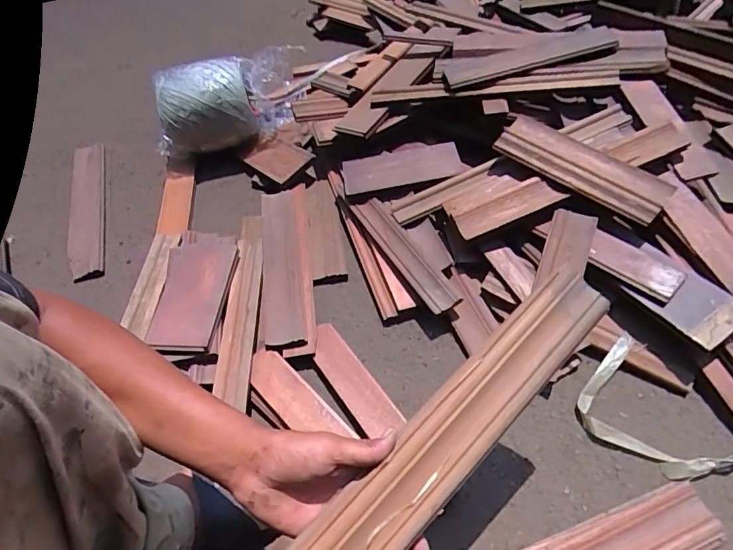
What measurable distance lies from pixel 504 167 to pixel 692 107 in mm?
503

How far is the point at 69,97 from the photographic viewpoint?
1556 millimetres

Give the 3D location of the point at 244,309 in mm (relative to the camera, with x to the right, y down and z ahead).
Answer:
(-190, 53, 727)

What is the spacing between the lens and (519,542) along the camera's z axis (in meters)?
0.560

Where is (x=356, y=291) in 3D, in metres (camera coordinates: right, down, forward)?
(-0.017, 0.028, 0.801)

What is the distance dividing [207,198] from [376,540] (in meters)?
0.826

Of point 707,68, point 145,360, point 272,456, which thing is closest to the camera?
point 272,456

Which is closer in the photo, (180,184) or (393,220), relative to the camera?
(393,220)

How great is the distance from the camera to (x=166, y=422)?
1.318ft

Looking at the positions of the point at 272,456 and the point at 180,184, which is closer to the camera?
the point at 272,456

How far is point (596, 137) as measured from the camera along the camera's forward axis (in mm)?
786

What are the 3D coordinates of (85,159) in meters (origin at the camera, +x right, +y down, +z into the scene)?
(-0.659, -0.272, 1.091)

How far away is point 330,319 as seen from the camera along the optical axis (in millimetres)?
781

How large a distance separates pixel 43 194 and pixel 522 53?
41.36 inches

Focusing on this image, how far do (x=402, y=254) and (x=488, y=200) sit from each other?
0.547 ft

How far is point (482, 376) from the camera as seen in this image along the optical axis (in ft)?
1.349

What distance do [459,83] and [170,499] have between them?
819 mm

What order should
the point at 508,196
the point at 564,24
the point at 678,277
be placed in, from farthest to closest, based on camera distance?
the point at 564,24 > the point at 508,196 > the point at 678,277

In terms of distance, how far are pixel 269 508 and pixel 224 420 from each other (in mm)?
82

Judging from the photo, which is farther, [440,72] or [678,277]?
[440,72]

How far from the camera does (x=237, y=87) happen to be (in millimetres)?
981

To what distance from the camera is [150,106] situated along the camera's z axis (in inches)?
57.27

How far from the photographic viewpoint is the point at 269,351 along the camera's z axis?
2.301 ft
